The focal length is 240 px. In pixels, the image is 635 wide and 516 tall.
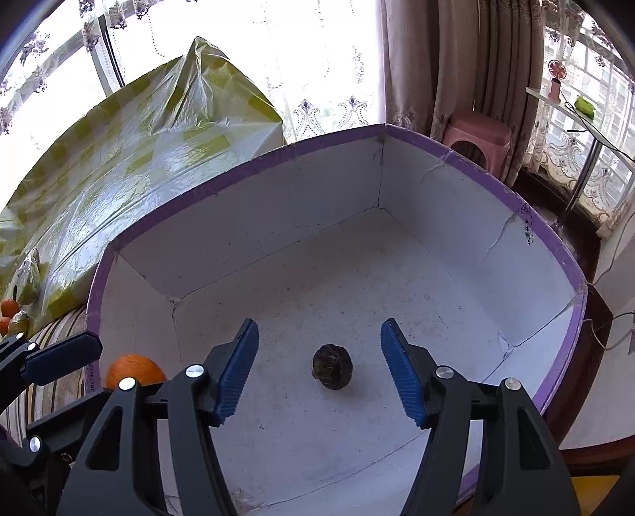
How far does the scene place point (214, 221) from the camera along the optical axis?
0.688 feet

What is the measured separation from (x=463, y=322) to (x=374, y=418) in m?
0.12

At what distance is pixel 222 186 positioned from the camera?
0.19 metres

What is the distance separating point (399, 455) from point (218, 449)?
6.06 inches

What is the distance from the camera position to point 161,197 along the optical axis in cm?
19.6

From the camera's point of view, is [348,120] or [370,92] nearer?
[370,92]

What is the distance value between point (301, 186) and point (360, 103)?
0.91 m

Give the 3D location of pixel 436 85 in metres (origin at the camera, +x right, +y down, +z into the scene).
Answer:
(0.449, -0.683, 0.672)

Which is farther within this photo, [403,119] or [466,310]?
[403,119]

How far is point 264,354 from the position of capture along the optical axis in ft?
0.69

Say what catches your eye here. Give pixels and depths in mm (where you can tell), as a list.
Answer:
- small dark round fruit (332, 366): 149 mm
- pink stool (476, 135): 718 mm
- small glass table (575, 115)
- orange (133, 370)

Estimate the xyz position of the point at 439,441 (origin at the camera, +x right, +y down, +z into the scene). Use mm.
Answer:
(30, 45, 44)

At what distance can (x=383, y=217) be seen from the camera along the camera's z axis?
29.0 cm

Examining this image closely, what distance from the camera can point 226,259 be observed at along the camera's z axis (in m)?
0.25

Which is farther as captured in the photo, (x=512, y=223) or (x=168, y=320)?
(x=168, y=320)

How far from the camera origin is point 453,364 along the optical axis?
0.18 meters

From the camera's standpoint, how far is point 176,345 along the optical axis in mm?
217

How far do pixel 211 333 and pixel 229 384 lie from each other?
17.2 cm
